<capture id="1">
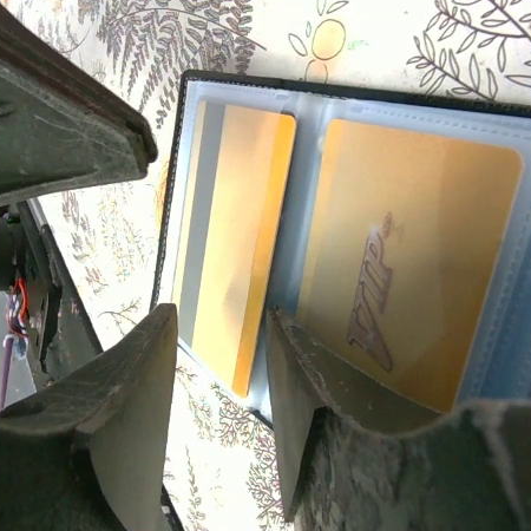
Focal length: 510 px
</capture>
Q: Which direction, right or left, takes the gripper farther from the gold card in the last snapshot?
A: left
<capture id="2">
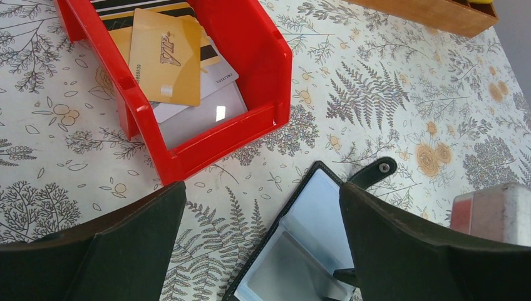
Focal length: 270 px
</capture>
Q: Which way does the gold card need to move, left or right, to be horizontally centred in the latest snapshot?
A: right
